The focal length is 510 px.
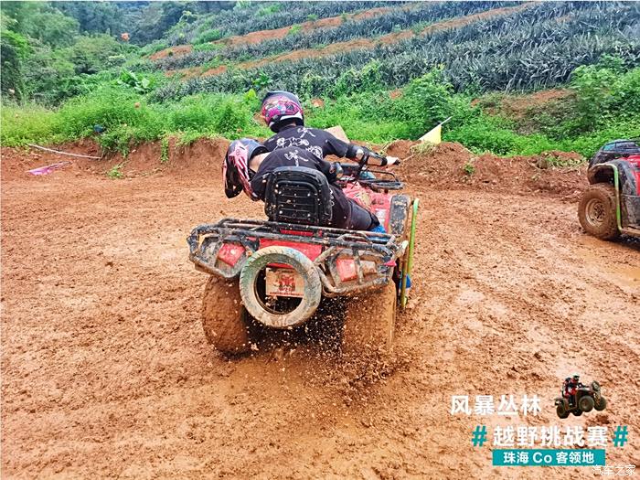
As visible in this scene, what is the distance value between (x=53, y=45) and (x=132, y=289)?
35.4 metres

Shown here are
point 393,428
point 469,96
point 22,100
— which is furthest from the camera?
point 22,100

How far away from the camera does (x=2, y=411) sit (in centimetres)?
306

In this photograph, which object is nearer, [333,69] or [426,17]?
[333,69]

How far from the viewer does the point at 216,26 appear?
35781 mm

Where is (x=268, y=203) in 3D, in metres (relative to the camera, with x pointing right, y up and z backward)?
(-0.31, 0.22, -3.04)

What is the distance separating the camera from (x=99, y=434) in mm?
2809

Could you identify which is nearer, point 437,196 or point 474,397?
point 474,397

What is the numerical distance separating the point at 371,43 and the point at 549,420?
22775mm

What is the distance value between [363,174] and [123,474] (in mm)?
2671

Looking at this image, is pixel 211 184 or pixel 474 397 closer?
pixel 474 397

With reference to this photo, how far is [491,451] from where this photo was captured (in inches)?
104

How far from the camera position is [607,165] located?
19.0 feet

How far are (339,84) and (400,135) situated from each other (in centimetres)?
700

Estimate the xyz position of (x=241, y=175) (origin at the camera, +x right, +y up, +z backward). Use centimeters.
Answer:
(-52, 43, -336)

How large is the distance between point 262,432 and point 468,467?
1.08m

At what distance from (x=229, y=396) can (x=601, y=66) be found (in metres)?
12.9

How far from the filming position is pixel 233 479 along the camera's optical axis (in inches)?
96.6

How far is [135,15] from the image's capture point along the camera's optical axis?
169 feet

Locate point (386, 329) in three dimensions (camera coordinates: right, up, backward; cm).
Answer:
(40, -54, -308)

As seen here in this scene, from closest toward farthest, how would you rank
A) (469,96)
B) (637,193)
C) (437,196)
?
(637,193) < (437,196) < (469,96)

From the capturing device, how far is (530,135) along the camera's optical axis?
11078 mm

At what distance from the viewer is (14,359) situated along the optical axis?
364 centimetres
